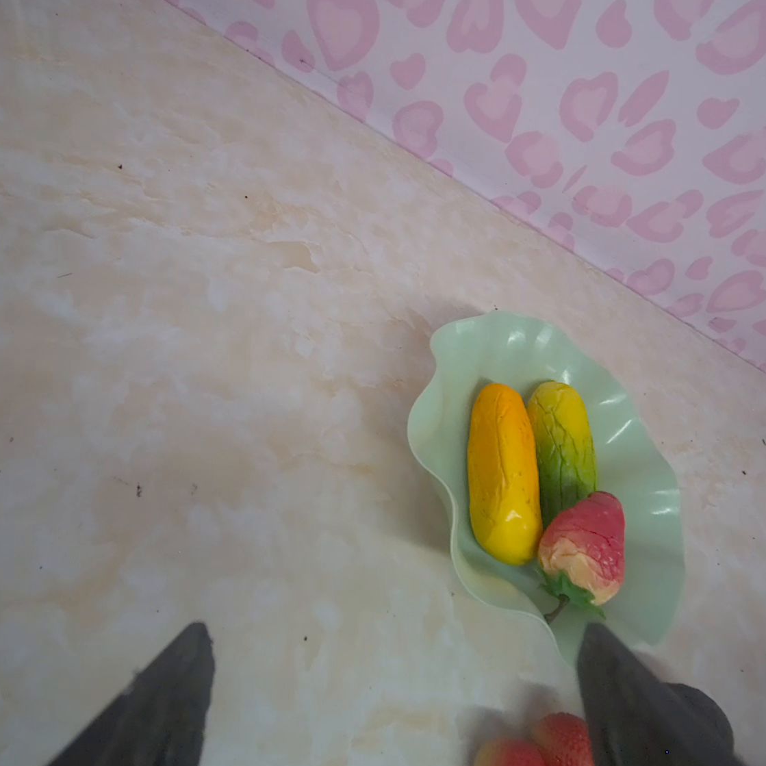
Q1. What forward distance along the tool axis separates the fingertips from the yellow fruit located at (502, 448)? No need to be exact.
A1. 20 centimetres

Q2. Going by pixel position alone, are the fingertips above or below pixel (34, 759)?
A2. Above

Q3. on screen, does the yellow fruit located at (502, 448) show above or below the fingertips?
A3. Above

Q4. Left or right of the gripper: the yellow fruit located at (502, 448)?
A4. Right

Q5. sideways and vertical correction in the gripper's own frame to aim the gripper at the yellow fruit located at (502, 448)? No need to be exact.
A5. Right 8 centimetres; down 9 centimetres

